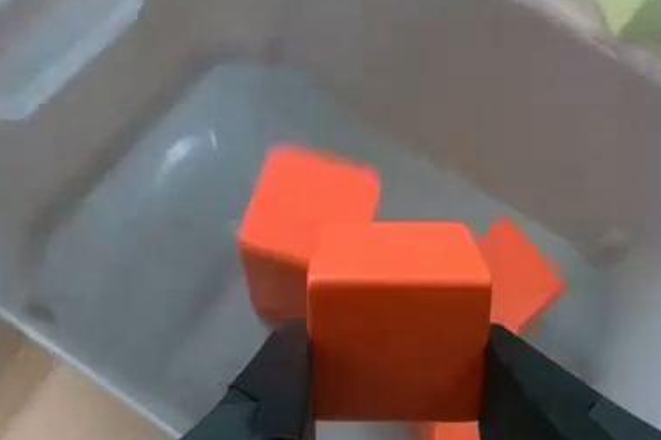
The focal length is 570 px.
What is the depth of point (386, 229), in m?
0.109
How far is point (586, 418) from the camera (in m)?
0.070
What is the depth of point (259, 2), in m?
0.198
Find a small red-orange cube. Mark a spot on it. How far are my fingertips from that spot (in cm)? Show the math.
Where the fingertips would meet: at (420, 356), depth ≈ 11.0 cm
Small red-orange cube: at (401, 284), depth ≈ 9.0 cm
Ahead = object depth - fingertip depth = 9.0 - 11.0 = -2.0 cm
Right of the fingertips ≈ -0.5 cm
Down from the fingertips ≈ -1.5 cm
Total distance = √(ahead² + right² + down²) = √((-2.0)² + (-0.5)² + (-1.5)²) = 2.5 cm
